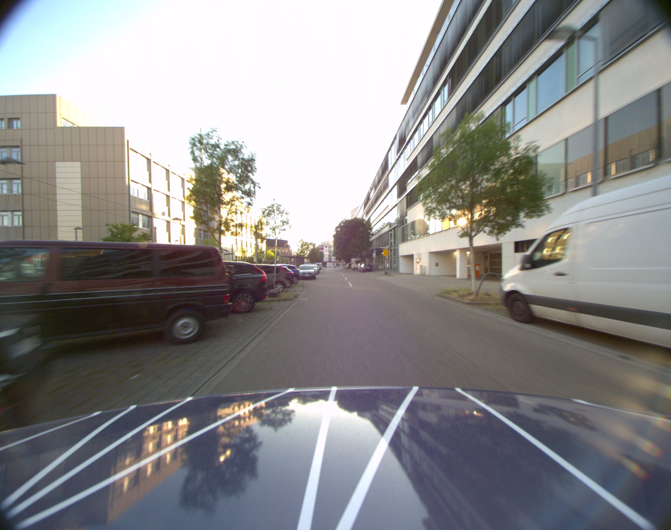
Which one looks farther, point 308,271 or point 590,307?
point 308,271

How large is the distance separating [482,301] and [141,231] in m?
46.0

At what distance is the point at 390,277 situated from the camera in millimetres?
23161

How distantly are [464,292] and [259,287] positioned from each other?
27.3ft

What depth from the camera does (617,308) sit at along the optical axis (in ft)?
11.7

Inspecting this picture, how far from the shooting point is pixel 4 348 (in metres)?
2.10

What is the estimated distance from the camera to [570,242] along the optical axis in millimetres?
4335

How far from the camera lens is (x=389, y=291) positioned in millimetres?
13233

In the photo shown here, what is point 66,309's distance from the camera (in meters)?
3.68

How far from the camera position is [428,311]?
7905 millimetres

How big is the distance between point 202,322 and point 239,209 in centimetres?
609

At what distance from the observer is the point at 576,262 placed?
4.18 meters

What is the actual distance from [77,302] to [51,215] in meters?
48.6

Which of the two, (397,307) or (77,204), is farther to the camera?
(77,204)

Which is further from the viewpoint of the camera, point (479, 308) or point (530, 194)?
point (530, 194)

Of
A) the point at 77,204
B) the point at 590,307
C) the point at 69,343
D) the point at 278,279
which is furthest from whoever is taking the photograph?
the point at 77,204

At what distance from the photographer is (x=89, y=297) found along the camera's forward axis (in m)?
3.84

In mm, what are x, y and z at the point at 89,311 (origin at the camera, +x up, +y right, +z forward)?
(-735, -3918, 3819)

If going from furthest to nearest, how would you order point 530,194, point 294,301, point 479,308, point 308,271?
1. point 308,271
2. point 294,301
3. point 530,194
4. point 479,308

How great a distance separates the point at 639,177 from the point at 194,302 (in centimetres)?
1283

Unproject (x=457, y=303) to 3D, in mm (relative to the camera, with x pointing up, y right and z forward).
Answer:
(-1353, 4361, 8577)

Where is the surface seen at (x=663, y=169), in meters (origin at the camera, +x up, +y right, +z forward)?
(2.69, 9.33, 6.87)

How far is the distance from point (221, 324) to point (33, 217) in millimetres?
51202
